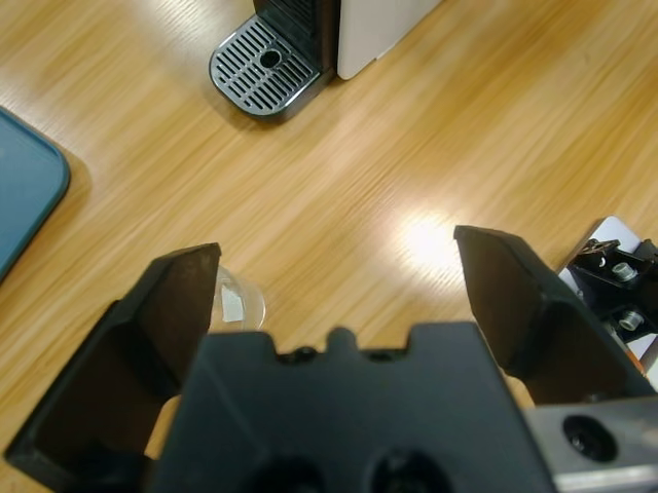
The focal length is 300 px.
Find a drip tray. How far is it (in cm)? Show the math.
Location: (259, 71)
Edges: (225, 41), (298, 105)
Apparent span = √((298 − 225)² + (105 − 41)²) = 97 px
Actual span ≈ 8.6 cm
Distance from the camera = focal length × actual span ÷ apparent span = 300 × 8.6 ÷ 97 = 26.6 cm
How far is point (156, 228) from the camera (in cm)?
28.1
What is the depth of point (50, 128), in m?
0.284
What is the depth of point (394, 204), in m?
0.293
